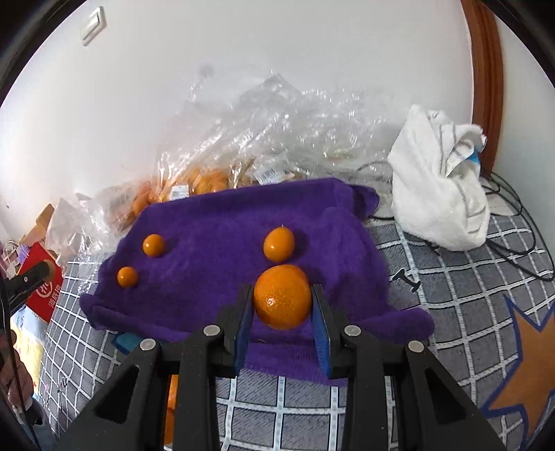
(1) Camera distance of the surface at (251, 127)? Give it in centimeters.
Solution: 33.2 centimeters.
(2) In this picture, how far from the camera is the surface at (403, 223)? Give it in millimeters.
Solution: 205 millimeters.
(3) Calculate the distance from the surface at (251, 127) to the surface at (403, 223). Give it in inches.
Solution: 11.1 inches.
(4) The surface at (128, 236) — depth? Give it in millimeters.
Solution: 283 millimeters.
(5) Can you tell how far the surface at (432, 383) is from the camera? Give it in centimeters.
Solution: 4.5 centimeters.
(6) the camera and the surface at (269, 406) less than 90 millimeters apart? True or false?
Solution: False.
